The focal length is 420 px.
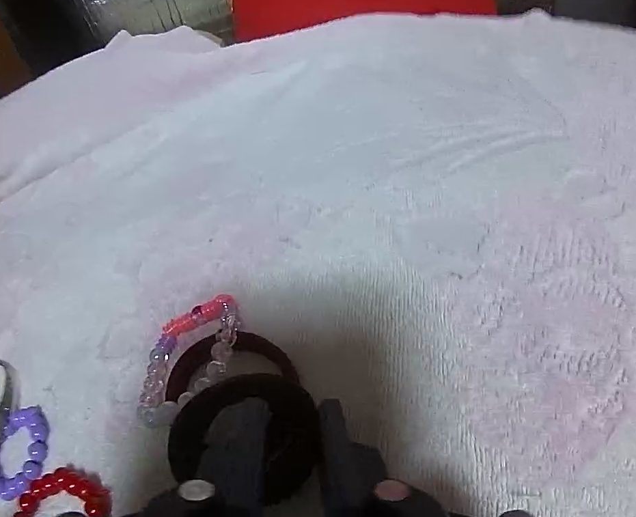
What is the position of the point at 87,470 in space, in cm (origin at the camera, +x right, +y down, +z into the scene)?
(-9.1, 8.3, 13.3)

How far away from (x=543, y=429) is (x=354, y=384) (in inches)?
2.53

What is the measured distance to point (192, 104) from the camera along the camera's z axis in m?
0.38

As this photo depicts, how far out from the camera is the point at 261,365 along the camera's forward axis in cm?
14.9

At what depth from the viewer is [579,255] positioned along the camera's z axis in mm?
149

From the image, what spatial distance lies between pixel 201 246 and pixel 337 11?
47.7 cm

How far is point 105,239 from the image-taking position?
0.24 meters

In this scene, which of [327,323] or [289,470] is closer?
[289,470]

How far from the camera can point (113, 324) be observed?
7.30 inches

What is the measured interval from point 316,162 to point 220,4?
730 mm

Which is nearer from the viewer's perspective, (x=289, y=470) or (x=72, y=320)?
(x=289, y=470)

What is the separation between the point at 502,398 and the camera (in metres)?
0.12

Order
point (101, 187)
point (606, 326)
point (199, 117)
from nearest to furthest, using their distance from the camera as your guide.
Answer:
1. point (606, 326)
2. point (101, 187)
3. point (199, 117)

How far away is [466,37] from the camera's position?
364 mm

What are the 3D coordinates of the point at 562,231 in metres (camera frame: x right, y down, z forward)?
(0.106, -0.014, 0.160)

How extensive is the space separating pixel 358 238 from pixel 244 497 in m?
0.13

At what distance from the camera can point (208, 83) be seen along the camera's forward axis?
408mm
